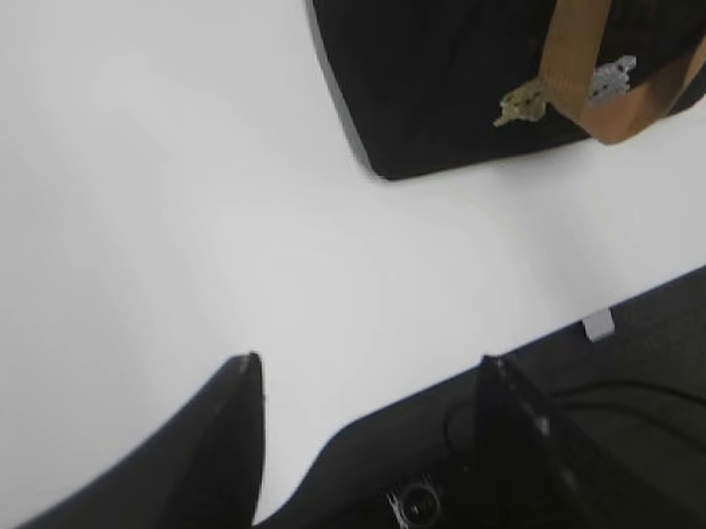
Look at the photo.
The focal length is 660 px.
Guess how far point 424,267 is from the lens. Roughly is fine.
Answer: 38 centimetres
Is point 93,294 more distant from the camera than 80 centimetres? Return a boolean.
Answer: False
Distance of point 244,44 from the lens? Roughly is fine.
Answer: 41 centimetres
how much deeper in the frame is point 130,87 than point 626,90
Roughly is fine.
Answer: 5 centimetres
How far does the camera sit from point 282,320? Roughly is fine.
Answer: 36 centimetres
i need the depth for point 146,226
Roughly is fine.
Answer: 36 centimetres
